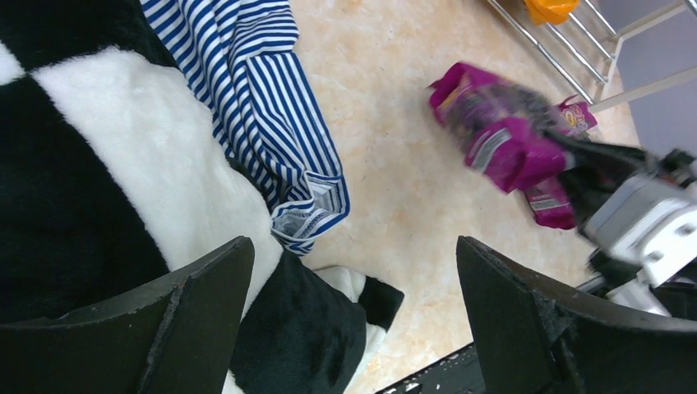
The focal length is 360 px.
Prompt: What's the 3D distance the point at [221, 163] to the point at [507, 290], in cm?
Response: 17 cm

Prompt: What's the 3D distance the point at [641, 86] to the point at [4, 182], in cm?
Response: 68 cm

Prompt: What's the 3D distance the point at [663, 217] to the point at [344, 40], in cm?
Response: 36 cm

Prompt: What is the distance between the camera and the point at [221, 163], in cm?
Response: 21 cm

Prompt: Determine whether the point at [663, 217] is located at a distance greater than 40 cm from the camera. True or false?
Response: false

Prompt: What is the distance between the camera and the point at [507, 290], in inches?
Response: 4 in

